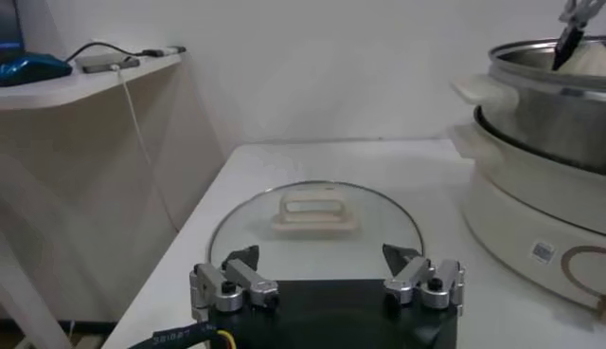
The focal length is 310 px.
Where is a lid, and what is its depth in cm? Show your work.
Position in the image: (320, 226)
Opposite edges: (216, 230), (418, 230)
Size in pixels = 418 - 216 = 202 px
Actual size ~ 28.4 cm
Distance from the camera = focal length * actual size / size in pixels = 310 * 28.4 / 202 = 43.6 cm
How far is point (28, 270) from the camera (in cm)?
102.4
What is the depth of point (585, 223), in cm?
27.4
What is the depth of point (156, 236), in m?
0.895
